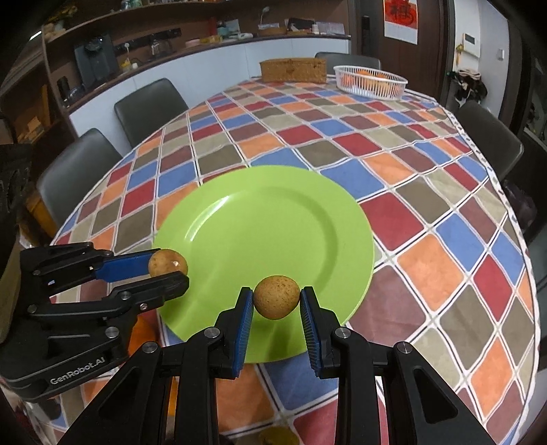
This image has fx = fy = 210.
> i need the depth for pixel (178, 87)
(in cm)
Looks like 92.5 centimetres.
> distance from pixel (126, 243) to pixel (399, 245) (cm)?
approx 33.3 centimetres
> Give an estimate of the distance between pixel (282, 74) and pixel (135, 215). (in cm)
Just about 73.4 centimetres.
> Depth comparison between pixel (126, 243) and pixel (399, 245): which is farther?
Pixel (126, 243) is further away.
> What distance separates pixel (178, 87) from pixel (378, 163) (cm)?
Roughly 124.5 centimetres.
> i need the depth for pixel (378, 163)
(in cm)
The camera is 27.8 centimetres from pixel (378, 163).
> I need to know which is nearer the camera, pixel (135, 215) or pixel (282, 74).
Pixel (135, 215) is closer.
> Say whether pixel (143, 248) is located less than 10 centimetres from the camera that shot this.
No
